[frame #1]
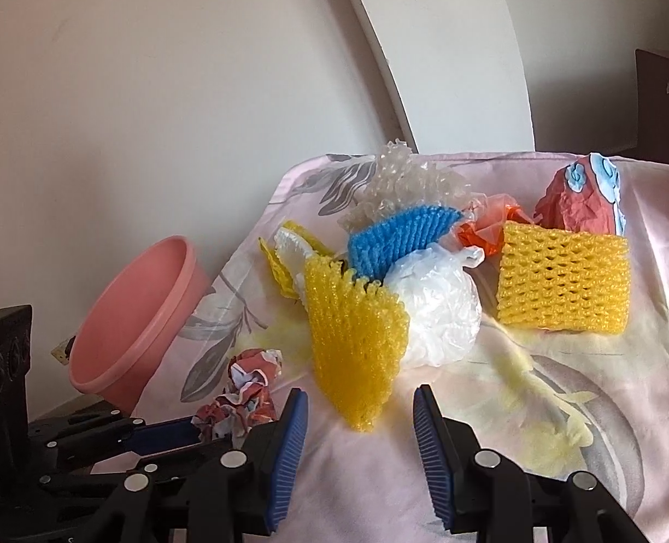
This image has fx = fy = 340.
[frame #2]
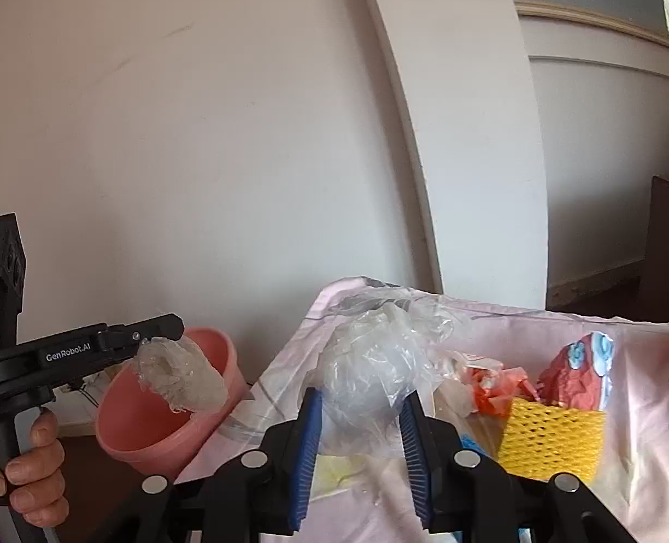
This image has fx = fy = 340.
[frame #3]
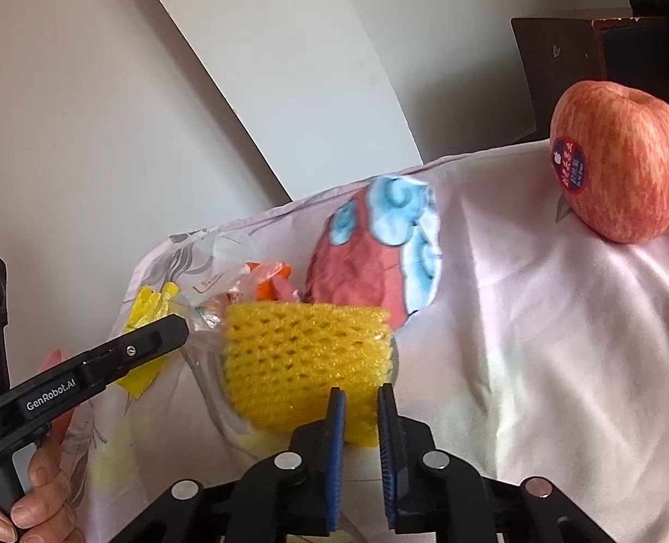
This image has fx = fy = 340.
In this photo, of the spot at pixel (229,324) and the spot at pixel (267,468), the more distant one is the spot at pixel (229,324).
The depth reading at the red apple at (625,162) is 3.6in.
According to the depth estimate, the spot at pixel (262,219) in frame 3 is 11.1in from the camera.
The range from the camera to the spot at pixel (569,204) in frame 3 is 5.8in.
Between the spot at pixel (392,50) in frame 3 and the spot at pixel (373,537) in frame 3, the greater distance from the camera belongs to the spot at pixel (392,50) in frame 3.
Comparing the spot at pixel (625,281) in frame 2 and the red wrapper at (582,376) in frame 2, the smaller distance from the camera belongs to the red wrapper at (582,376) in frame 2.
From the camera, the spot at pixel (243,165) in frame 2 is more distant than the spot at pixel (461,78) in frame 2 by 6.8in.
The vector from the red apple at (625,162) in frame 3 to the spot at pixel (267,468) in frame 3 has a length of 6.4in.
